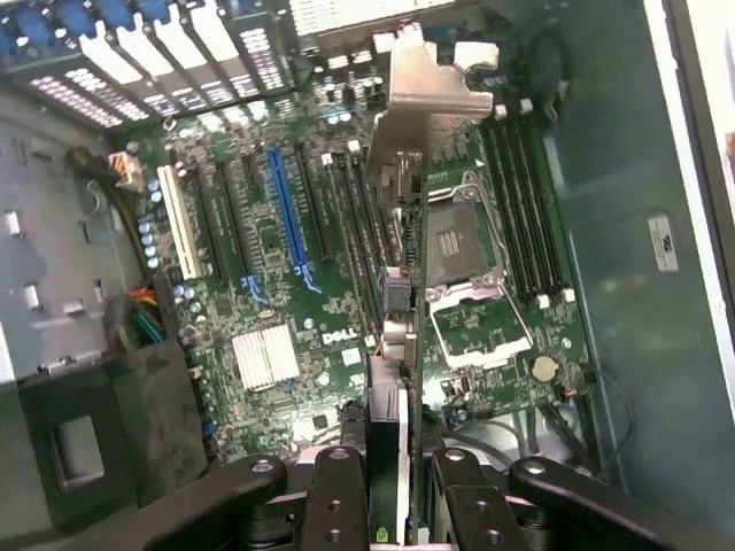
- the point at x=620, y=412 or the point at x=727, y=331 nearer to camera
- the point at x=727, y=331
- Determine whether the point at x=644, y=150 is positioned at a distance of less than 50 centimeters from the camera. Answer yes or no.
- yes
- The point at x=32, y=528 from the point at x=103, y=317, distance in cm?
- 12.2 centimeters
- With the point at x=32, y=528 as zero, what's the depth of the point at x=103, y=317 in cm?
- 8.0 centimeters
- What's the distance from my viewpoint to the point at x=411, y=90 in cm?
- 10.4 centimeters
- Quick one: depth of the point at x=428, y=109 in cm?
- 10.7 centimeters
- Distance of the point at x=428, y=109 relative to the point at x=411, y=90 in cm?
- 0.6 centimeters
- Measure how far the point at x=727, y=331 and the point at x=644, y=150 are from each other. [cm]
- 10.0 centimeters
